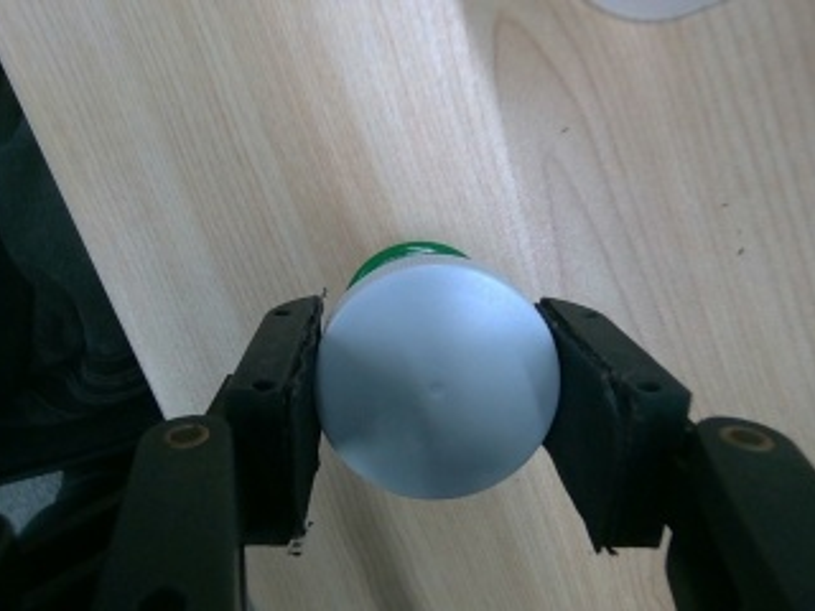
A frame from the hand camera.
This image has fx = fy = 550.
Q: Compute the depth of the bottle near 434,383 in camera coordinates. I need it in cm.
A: 8.4
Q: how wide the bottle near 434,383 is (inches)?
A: 1.5
